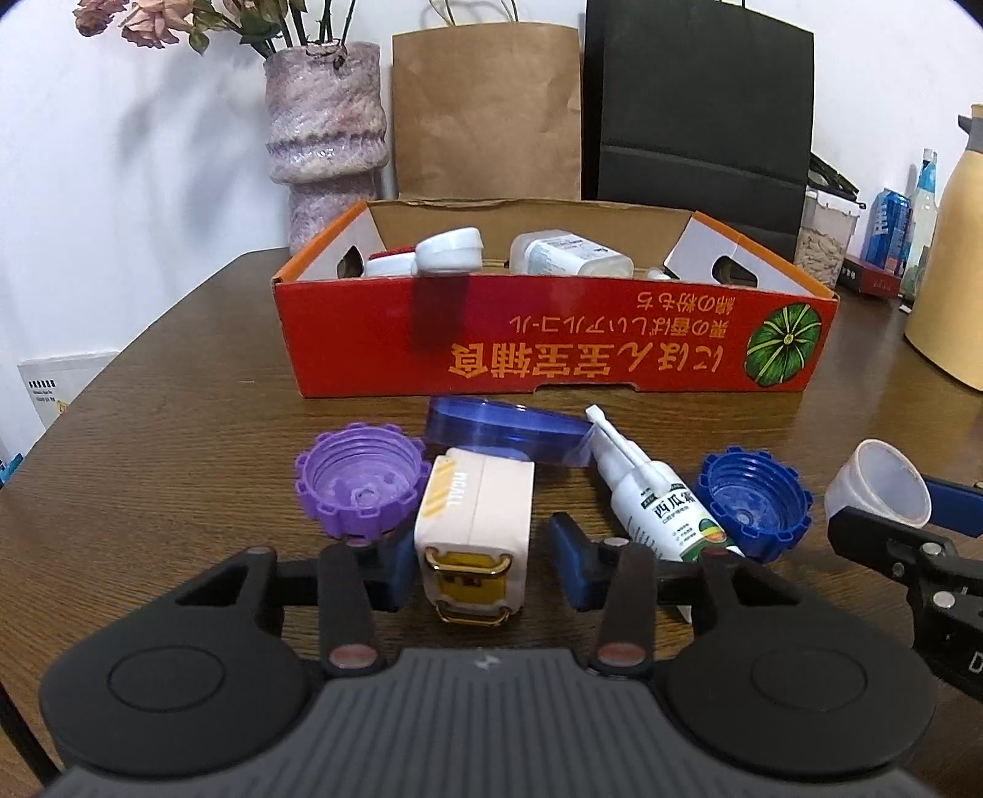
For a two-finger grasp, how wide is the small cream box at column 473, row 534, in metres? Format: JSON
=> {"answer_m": 0.030}
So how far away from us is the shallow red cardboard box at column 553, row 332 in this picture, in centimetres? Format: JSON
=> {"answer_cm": 22.1}
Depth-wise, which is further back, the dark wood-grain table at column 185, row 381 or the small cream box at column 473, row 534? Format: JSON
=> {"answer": "dark wood-grain table"}
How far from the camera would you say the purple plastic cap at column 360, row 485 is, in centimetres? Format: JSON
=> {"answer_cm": 16.6}
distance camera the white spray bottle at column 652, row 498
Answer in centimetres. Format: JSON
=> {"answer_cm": 15.0}
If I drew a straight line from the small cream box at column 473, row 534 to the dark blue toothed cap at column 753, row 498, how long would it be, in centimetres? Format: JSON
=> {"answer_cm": 12.3}
